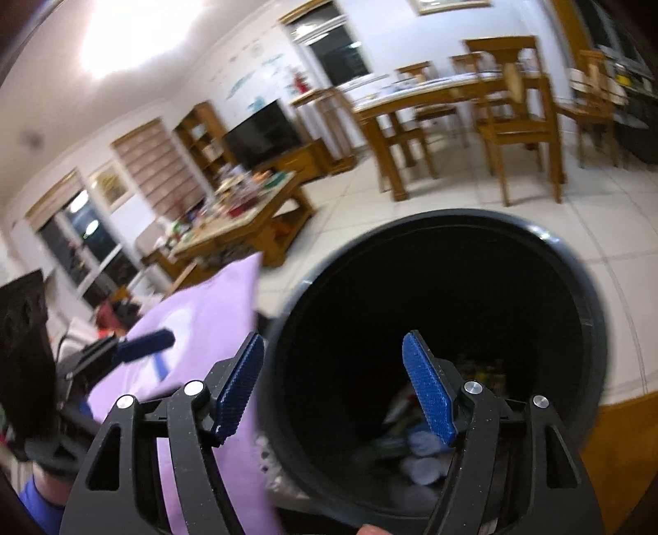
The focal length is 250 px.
> closer one? point column 386, row 153 / point column 315, row 245
point column 386, row 153
> Report the depth value at point column 350, row 194. [metres]
2.3
> How much further from the lens than point column 134, row 179 is point column 192, row 159 (metres)?
0.9
> the camera and point column 395, row 96 more than 3m apart?
No
> camera to point column 491, row 150 distance pls
[metres]
1.5
> Measure how far point column 134, row 179 and point column 491, row 150 are from each other. [metres]
4.4
